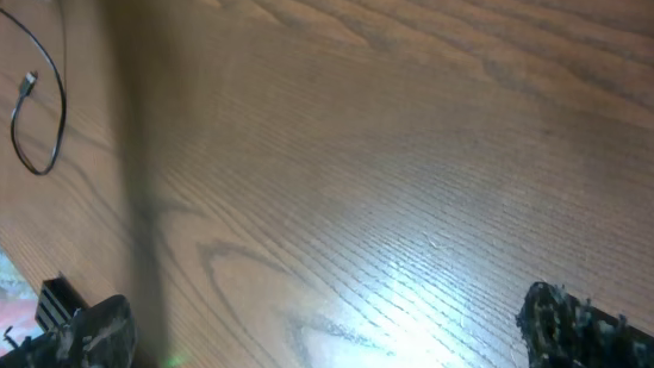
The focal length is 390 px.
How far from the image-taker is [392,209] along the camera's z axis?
26.3cm

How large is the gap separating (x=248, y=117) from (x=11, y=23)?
53.0 centimetres

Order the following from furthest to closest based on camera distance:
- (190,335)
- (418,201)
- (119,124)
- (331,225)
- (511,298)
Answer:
(119,124) → (190,335) → (331,225) → (418,201) → (511,298)

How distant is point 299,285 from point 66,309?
0.34 meters

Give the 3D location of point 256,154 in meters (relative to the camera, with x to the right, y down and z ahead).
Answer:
(-0.059, -0.025, 0.325)

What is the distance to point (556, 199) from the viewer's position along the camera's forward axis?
8.45 inches

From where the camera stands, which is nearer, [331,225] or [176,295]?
[331,225]

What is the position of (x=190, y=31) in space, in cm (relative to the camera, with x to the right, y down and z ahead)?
(-13.2, -14.7, 36.9)

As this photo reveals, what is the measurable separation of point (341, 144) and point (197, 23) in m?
0.20

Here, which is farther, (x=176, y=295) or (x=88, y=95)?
(x=88, y=95)

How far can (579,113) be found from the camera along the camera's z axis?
0.21 metres

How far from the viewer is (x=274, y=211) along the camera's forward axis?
0.32 m

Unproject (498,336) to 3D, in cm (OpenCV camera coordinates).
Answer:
(10.1, 9.0, 22.9)

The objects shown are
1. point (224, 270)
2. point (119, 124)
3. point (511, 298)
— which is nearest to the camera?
point (511, 298)

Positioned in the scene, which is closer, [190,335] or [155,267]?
[190,335]

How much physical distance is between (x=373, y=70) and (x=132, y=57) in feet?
0.95

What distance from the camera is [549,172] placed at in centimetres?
21.6

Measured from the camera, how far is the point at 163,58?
0.39 meters

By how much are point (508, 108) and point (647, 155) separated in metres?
0.07

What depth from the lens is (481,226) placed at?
0.23m

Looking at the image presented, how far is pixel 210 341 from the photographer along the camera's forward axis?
1.160 ft

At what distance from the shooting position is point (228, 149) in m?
0.34
